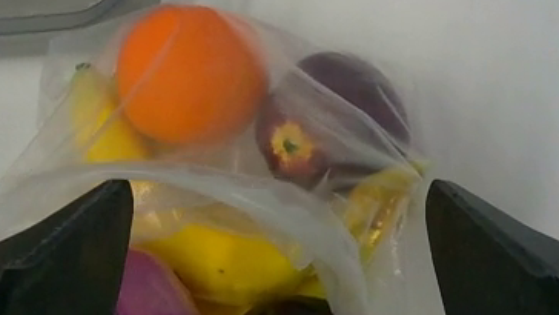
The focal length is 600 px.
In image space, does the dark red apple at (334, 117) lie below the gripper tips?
No.
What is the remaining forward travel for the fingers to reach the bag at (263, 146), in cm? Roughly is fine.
9 cm forward.
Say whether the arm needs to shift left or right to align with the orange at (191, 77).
I'd say left.
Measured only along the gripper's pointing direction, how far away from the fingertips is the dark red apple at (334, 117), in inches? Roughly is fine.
4 in in the pointing direction.
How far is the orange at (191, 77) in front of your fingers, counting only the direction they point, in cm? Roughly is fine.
I'd say 11 cm.
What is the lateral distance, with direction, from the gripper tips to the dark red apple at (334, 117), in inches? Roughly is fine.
For the dark red apple at (334, 117): 1 in right.
